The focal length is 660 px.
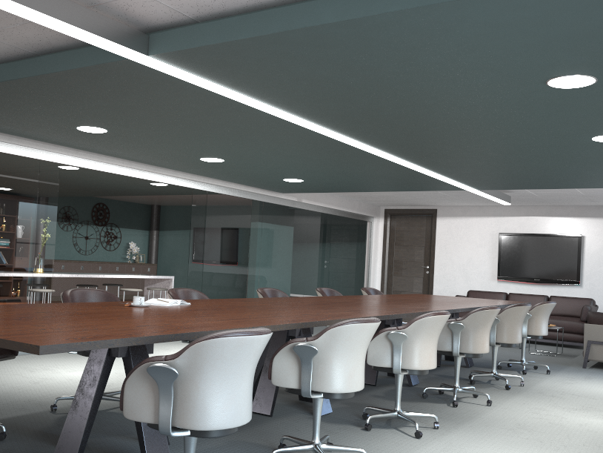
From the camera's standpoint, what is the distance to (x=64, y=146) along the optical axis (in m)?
6.42

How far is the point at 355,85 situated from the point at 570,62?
1.12 m

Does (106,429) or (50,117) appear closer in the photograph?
(106,429)

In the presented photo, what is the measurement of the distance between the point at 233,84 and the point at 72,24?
1089 mm

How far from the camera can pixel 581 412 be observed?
503 centimetres

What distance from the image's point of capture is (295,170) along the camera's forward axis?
726 centimetres

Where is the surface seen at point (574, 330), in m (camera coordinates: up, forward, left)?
(-1.49, 9.56, -3.91)

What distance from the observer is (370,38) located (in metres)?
2.99

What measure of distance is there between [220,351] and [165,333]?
372 millimetres

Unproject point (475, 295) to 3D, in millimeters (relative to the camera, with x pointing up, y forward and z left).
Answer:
(-1132, 10875, -2842)

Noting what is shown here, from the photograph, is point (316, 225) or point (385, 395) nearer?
point (385, 395)

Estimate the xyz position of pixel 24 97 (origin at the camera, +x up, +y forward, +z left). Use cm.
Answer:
(88, 441, 188)

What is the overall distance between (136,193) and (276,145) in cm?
564

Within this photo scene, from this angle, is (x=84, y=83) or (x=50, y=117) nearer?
(x=84, y=83)

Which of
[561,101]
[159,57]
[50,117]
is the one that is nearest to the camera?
[159,57]

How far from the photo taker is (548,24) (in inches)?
108

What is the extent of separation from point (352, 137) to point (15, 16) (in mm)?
2718

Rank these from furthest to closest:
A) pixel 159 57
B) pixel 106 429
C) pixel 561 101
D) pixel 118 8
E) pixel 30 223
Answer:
1. pixel 30 223
2. pixel 561 101
3. pixel 106 429
4. pixel 159 57
5. pixel 118 8

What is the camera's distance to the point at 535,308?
683cm

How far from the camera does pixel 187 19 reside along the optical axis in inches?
130

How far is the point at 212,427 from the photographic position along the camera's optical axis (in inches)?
90.2

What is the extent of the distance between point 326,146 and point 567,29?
3.07 m

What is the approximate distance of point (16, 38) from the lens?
3.68 m
